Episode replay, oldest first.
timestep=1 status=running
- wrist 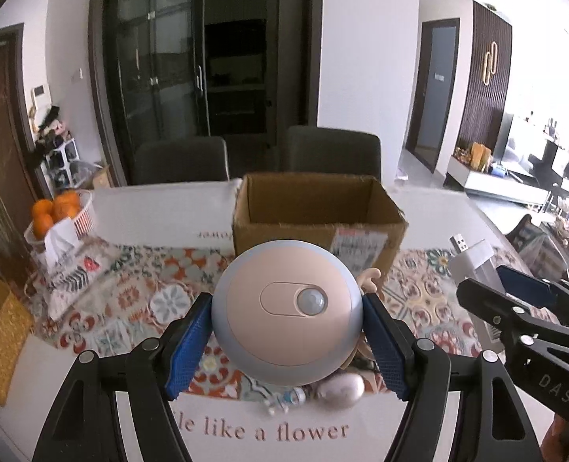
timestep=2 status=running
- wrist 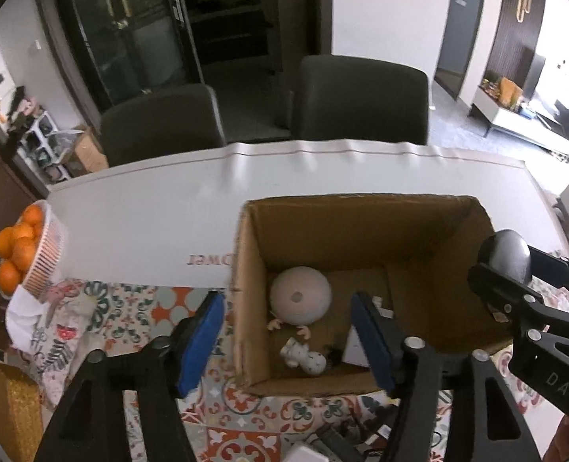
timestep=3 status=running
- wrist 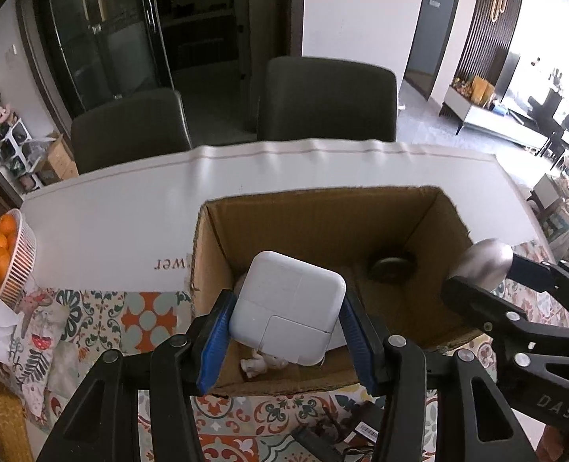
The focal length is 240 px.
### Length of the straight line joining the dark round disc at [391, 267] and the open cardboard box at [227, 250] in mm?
191 millimeters

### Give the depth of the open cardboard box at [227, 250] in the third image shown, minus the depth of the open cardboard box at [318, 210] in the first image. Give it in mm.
-195 millimeters

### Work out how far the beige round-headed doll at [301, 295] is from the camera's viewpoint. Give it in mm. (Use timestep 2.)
262 millimeters

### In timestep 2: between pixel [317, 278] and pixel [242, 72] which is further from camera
Pixel [242, 72]

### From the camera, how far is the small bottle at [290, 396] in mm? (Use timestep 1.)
246 millimeters

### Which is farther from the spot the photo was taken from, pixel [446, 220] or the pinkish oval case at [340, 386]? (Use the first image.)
Pixel [446, 220]

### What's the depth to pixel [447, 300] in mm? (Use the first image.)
376 millimeters

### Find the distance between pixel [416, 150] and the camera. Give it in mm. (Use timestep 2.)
445 millimeters

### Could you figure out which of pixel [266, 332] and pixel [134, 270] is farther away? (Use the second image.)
Pixel [134, 270]

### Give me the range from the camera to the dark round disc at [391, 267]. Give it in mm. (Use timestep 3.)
269 millimeters

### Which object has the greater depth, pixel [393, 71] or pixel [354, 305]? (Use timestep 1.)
Pixel [393, 71]

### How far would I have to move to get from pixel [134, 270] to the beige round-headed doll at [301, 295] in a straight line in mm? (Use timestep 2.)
277 millimeters

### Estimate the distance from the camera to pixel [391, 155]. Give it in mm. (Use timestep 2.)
438 millimeters

